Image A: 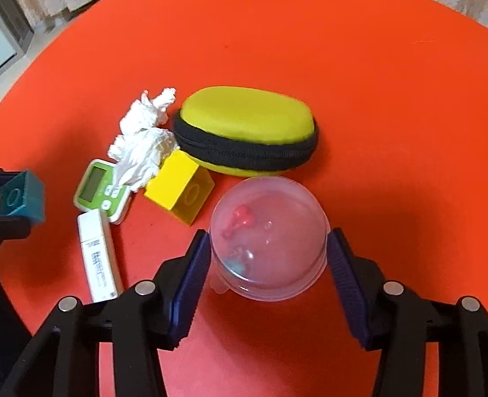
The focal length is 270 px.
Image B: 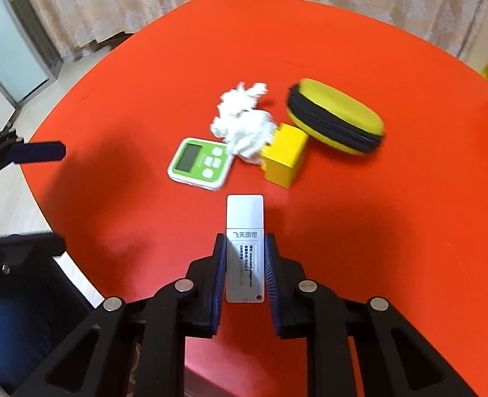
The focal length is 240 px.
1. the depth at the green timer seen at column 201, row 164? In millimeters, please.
180
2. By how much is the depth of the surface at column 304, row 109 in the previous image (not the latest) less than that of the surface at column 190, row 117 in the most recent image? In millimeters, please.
79
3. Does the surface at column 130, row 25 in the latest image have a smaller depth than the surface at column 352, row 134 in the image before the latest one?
no
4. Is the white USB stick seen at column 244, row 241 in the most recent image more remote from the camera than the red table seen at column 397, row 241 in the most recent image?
no
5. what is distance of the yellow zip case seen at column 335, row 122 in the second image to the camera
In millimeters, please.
132
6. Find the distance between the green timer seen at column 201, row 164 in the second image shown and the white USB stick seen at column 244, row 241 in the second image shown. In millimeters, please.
85
